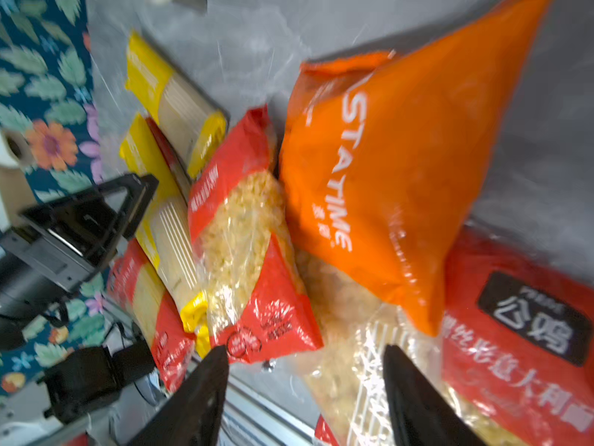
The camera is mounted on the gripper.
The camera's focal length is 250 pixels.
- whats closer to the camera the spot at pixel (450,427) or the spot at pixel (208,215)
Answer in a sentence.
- Checking the spot at pixel (450,427) against the spot at pixel (208,215), the one with less depth is the spot at pixel (450,427).
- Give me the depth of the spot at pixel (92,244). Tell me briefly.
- The spot at pixel (92,244) sits 22.0 cm from the camera.
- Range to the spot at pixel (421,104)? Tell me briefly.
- The spot at pixel (421,104) sits 12.2 cm from the camera.
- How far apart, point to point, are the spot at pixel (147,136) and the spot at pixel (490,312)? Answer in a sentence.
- A straight line from the spot at pixel (147,136) to the spot at pixel (490,312) would be 44.2 cm long.
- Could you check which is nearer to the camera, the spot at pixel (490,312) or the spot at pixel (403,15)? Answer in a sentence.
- Looking at the spot at pixel (490,312) and the spot at pixel (403,15), what sits nearer the lens is the spot at pixel (490,312).
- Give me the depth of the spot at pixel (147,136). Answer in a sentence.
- The estimated depth of the spot at pixel (147,136) from the camera is 37.4 cm.
